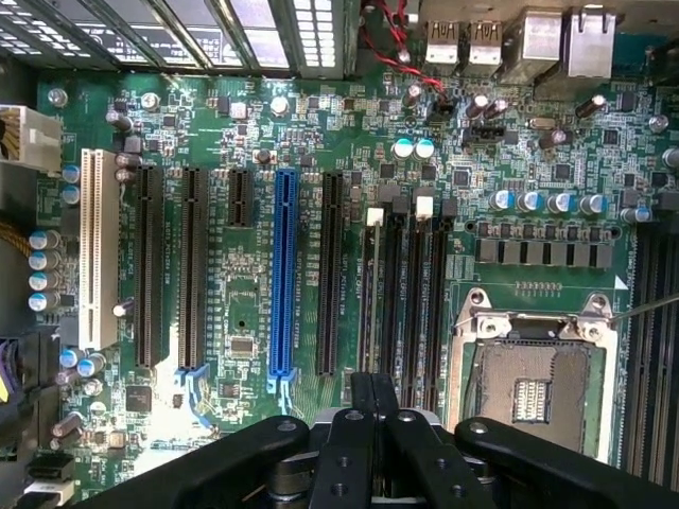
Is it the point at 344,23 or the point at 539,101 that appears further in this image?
the point at 539,101

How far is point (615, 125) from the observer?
186mm

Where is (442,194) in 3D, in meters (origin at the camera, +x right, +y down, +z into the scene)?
(0.047, -0.029, 0.188)

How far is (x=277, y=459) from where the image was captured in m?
0.094

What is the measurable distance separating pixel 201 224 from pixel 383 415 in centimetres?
11.6

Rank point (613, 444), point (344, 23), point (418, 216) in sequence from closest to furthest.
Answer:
point (344, 23)
point (418, 216)
point (613, 444)

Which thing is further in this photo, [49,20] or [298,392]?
[298,392]

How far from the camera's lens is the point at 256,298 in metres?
0.191

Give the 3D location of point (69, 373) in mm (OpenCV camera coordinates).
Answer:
(-120, 51, 184)

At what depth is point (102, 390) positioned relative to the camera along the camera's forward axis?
0.193m

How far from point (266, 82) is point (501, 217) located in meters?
0.122

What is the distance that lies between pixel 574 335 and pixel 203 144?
0.623 feet

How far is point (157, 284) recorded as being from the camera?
0.614ft

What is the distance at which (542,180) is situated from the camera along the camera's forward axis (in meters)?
0.187

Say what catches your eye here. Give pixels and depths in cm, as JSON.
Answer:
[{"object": "motherboard", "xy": [245, 319], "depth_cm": 19.2}]

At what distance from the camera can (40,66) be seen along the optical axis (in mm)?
182

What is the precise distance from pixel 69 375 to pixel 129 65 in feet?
0.458

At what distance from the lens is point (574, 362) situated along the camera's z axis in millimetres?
190
